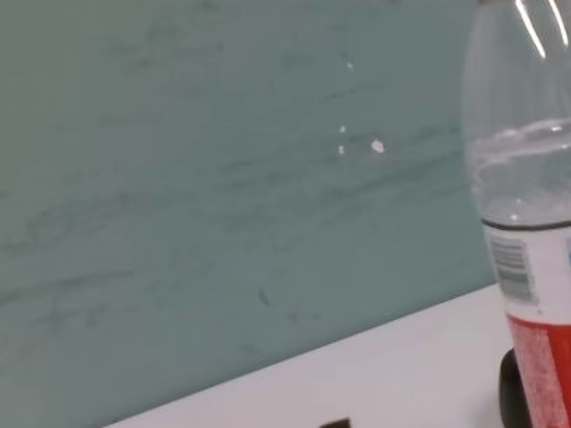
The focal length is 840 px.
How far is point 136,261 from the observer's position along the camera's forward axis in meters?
0.547

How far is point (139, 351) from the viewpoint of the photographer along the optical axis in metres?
0.554

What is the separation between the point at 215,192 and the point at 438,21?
19.3 centimetres

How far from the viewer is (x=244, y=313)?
570 millimetres

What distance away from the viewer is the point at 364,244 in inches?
23.09

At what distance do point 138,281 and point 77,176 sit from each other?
7.7 cm

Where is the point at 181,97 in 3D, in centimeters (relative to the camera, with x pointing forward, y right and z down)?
(54.1, -6.5, -7.3)

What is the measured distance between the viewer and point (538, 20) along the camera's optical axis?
0.281 metres

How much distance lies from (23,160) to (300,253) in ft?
0.612

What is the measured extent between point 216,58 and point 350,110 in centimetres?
9.6

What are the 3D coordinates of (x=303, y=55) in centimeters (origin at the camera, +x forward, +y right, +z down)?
(55.8, 1.2, -10.4)

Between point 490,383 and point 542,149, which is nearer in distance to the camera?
point 542,149

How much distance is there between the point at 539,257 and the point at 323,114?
11.80 inches

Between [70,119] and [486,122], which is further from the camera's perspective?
[70,119]

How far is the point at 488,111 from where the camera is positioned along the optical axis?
0.292 m

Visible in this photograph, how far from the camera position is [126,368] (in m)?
0.554

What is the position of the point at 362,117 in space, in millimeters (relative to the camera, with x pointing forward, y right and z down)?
(574, 53, -66)

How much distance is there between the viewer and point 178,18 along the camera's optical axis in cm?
53.4

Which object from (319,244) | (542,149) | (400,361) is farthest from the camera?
(319,244)

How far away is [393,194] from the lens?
587 mm

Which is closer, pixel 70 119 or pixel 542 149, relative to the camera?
pixel 542 149

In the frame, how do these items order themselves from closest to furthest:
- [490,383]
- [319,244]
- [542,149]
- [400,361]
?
[542,149]
[490,383]
[400,361]
[319,244]

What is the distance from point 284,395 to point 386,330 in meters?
0.099
